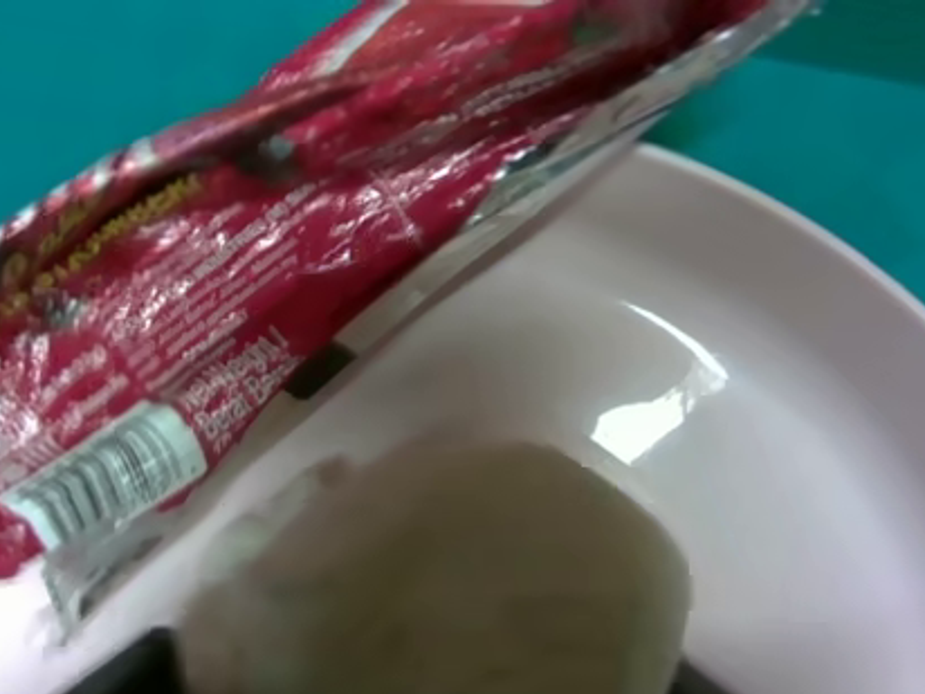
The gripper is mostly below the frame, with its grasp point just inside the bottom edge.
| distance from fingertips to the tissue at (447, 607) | 1.1 cm |
